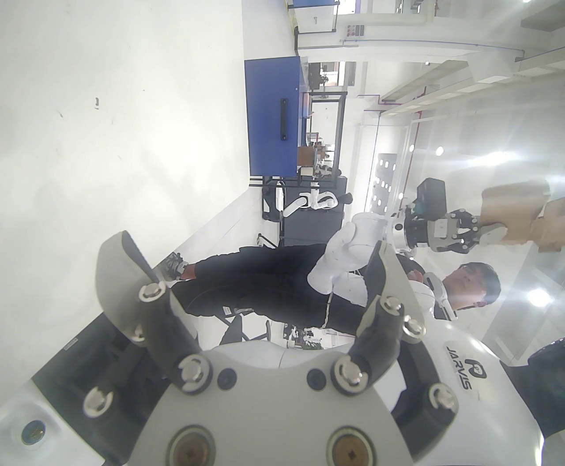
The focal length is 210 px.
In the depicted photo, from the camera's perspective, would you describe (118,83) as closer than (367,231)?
Yes

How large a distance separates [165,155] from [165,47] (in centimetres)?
15.4

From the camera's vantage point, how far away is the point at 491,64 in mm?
3499

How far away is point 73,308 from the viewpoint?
0.625ft

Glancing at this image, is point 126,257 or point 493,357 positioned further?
point 493,357

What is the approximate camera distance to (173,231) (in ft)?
1.126

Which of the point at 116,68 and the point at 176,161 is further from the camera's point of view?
the point at 176,161

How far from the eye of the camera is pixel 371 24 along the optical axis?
169.34 inches

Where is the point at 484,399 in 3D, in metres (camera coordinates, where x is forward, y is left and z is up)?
(0.273, -0.308, -0.245)

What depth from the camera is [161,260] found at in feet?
1.037

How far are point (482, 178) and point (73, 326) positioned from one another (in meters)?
6.016

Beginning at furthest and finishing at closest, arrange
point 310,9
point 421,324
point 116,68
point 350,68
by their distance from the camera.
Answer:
point 350,68 > point 310,9 > point 116,68 > point 421,324

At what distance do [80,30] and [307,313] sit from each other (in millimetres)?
1024

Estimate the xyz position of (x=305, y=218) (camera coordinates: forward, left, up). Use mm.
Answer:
(4747, -704, 326)

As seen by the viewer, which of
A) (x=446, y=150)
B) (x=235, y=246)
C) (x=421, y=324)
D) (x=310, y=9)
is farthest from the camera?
(x=446, y=150)

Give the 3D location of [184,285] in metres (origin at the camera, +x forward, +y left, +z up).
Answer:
(1.097, 0.470, -0.278)

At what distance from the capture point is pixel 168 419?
1.93 inches

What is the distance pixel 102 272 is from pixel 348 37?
6653 mm

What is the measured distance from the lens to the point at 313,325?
0.978m

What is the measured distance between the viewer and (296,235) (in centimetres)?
498.7

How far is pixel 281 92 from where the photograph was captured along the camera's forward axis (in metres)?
0.729

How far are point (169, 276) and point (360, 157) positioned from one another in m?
7.086

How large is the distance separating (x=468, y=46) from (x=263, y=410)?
657.4cm
